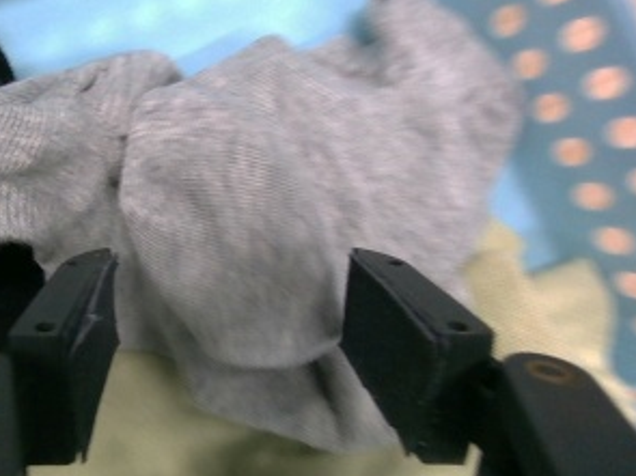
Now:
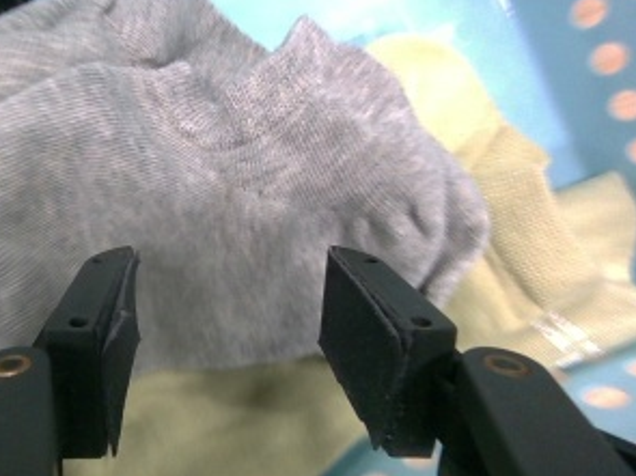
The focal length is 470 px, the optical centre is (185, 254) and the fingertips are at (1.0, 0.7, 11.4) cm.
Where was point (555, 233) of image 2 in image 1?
[530, 319]
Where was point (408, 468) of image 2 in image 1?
out of view
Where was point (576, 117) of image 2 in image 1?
[547, 206]
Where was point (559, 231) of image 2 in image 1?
[534, 317]
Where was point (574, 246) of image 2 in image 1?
[548, 332]
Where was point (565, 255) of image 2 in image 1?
[541, 341]
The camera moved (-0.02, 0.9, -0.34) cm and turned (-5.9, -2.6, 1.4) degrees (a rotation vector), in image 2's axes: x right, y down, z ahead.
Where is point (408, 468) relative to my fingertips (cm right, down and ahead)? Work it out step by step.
Match in image 1: out of view, so can't triangulate
Depth by eye ≈ 11.7 cm
Right of the camera = (x - centre x) × depth / focal length = (408 - 185) × 11.7 / 470 = 5.6 cm
Down from the camera = (y - centre y) × depth / focal length = (468 - 254) × 11.7 / 470 = 5.3 cm
From the fingertips = (right, down, depth) - fingertips = (5.6, 5.3, 11.7) - (1.0, 0.7, 11.4) = (4.6, 4.6, 0.3) cm
Is that point where the fingertips would close? no
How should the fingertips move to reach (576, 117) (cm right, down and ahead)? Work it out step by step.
Match in image 1: (547, 206)
Lens distortion: small
Corrected for the turn = (547, 206) rotated by (5.9, 2.6, -1.4) degrees = (587, 144)
Shift in y = 144 - 117 = 27 px
Pixels from centre = 144 - 254 = -110 px
Depth = (focal length × move down - pixels from centre × move ahead) / shift = (470 × 0.9 - (-110) × (-0.34)) / 27 = (423 - 37.4) / 27 = 385.6 / 27 = 14.3 cm
Right of the camera = (x - centre x) × depth / focal length = (576 - 185) × 14.3 / 470 = 11.9 cm
Down from the camera = (y - centre y) × depth / focal length = (117 - 254) × 14.3 / 470 = -4.2 cm
From the fingertips = (right, down, depth) - fingertips = (11.9, -4.2, 14.3) - (1.0, 0.7, 11.4) = (10.9, -4.9, 2.9) cm
Is that point where the fingertips would close? no
